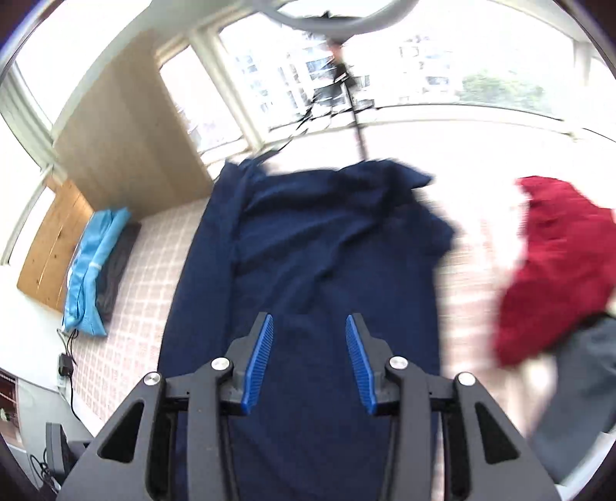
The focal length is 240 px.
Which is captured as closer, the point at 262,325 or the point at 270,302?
the point at 262,325

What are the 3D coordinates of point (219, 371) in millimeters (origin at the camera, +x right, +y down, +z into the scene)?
(-32, 41, 74)

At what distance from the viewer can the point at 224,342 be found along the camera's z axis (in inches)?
10.81

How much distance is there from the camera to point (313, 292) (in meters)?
0.29

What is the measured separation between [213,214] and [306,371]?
308mm

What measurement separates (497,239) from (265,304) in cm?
34.3

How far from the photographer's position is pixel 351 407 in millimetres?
207

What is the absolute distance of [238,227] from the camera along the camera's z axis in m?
0.38

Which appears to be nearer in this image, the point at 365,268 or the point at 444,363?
the point at 444,363

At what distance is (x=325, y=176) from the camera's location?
348mm

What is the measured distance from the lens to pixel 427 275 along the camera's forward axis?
0.27 metres

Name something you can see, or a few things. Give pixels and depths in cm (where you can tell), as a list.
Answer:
- light blue bag (90,269)
- navy garment (308,269): 30.0 cm

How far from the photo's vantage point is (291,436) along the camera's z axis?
0.644 feet

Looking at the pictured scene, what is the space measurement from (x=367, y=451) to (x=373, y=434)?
19 millimetres

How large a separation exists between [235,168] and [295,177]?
15.7 centimetres

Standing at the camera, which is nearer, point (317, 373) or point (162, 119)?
point (317, 373)

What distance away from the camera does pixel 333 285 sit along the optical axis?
28.6cm

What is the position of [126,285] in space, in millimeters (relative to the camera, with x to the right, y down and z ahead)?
(-423, 63, 430)
